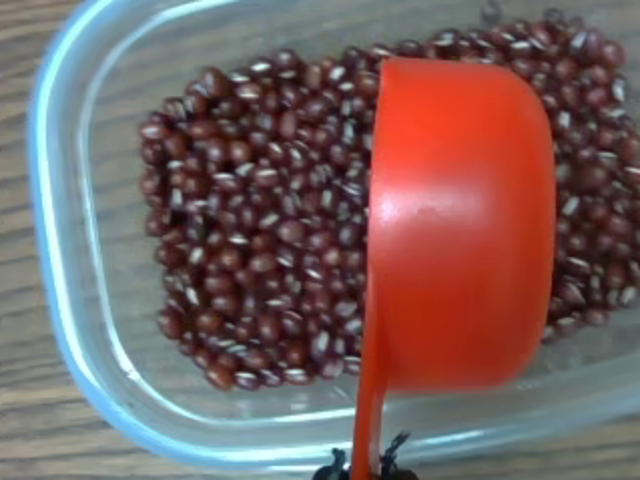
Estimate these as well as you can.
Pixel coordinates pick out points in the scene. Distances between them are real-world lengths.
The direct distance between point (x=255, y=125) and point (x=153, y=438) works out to 9 centimeters.
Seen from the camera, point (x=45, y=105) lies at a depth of 15 centimeters.
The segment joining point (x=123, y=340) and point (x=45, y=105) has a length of 10 centimeters.
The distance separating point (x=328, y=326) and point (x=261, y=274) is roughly 2 centimeters.
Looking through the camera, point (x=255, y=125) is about 18 centimeters away.
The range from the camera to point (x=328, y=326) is 18 centimeters.
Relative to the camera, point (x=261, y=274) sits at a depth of 18 centimeters.
